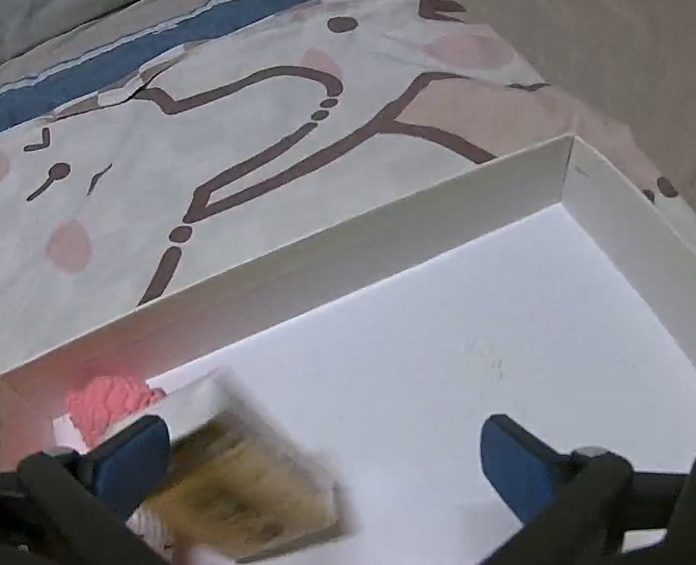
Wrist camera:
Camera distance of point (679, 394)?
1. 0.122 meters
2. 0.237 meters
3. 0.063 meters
2
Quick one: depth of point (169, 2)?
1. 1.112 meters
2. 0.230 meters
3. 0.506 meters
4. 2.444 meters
3
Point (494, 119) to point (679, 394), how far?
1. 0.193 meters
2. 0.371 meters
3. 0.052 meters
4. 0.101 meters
1
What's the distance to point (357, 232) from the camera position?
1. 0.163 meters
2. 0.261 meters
2
